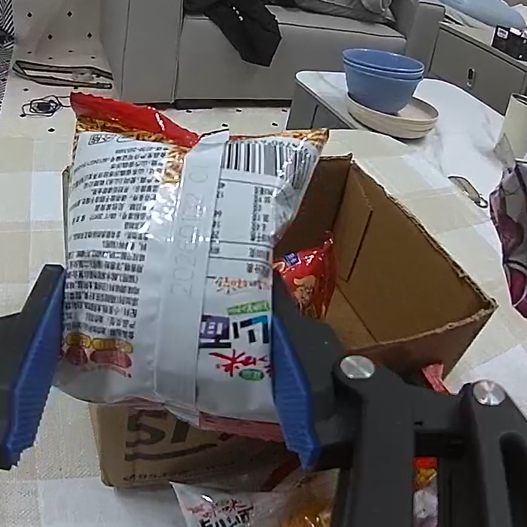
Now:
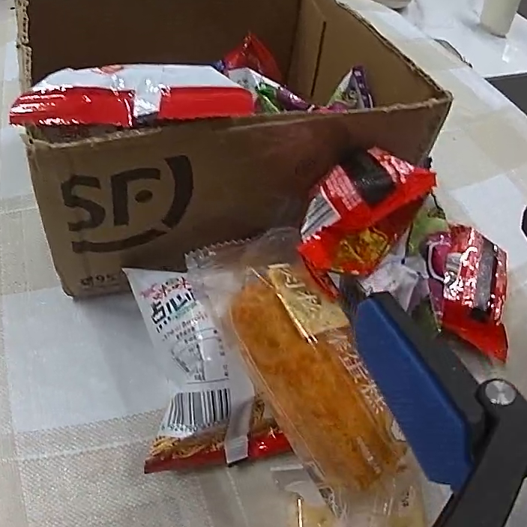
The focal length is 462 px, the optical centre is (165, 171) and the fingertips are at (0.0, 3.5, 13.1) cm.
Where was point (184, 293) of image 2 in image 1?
[234, 516]
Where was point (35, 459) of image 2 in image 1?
out of view
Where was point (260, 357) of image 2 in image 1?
out of view
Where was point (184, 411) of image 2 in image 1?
out of view
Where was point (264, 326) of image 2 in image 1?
out of view
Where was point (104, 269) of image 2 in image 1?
[149, 470]
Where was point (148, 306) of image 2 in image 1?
[196, 521]
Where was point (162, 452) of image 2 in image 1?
out of view
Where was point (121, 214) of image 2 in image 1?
[179, 435]
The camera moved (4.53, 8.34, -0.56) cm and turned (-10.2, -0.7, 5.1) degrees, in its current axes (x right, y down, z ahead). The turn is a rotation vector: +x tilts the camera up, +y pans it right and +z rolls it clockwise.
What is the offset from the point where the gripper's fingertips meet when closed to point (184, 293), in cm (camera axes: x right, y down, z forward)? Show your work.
In image 1: (234, 516)
Lens distortion: too large to triangulate
Depth by eye ≈ 23.2 cm
Right of the camera ≈ 1.0 cm
Down from the camera ≈ 6.3 cm
Offset = (right, down, depth) - fingertips = (1.0, 6.3, 23.2) - (0.0, 3.5, 13.1) = (1.0, 2.8, 10.1) cm
Between the fingers? no
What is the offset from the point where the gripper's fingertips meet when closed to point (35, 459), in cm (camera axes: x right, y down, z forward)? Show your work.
In image 1: out of view, so can't triangulate
Depth by eye ≈ 21.4 cm
Right of the camera ≈ -7.3 cm
Down from the camera ≈ 16.1 cm
Offset = (right, down, depth) - fingertips = (-7.3, 16.1, 21.4) - (0.0, 3.5, 13.1) = (-7.3, 12.6, 8.3) cm
Between the fingers? no
